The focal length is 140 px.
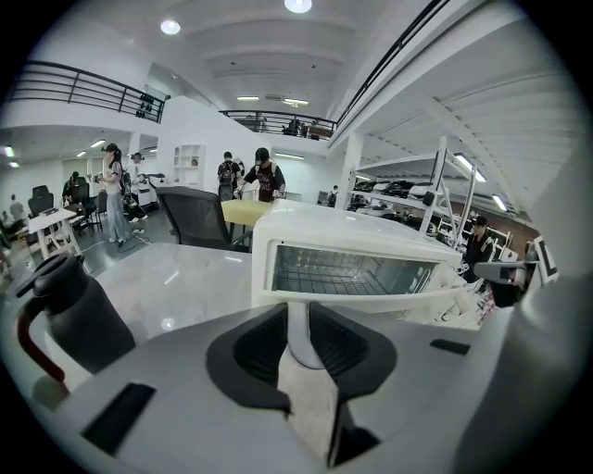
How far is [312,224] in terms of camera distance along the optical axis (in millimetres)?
172

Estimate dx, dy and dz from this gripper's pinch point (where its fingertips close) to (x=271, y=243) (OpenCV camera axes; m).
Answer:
(-0.038, -0.045, 0.047)

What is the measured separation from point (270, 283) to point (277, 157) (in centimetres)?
592.6

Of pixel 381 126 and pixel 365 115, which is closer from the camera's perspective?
pixel 365 115

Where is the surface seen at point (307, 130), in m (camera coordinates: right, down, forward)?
(0.357, -3.910, 4.428)

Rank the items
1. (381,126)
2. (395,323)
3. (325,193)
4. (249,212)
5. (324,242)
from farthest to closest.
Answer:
1. (325,193)
2. (381,126)
3. (249,212)
4. (324,242)
5. (395,323)

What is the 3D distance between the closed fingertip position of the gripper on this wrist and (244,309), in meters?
0.30

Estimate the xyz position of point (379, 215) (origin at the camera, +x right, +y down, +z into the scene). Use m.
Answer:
(1.113, -0.296, 1.735)

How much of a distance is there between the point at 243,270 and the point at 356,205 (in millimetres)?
2573

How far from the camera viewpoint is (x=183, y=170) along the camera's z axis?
305.6cm

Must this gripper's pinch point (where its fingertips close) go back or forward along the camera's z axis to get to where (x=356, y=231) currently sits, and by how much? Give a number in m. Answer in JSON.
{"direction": "forward", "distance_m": 0.063}

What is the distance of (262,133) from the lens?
417.2 cm

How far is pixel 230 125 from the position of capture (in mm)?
2917

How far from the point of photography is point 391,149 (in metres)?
2.95

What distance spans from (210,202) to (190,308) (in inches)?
19.32

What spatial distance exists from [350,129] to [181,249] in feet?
11.29

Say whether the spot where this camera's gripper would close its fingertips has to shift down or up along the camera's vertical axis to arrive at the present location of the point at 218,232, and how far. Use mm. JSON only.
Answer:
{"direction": "up", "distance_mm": 78}

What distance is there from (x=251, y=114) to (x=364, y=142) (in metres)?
4.19

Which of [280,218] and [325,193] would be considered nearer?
[280,218]

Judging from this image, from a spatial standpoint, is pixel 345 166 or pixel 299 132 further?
pixel 299 132

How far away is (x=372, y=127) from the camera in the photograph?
1.91m

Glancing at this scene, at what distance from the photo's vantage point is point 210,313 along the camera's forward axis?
0.29m

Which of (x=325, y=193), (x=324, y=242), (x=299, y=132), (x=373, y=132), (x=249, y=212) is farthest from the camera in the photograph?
(x=325, y=193)

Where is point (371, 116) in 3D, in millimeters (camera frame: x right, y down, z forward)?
(1117, -1839, 1584)

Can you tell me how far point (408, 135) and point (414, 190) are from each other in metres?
2.27

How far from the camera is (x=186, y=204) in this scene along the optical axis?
0.62 meters

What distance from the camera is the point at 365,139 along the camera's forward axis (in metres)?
2.83
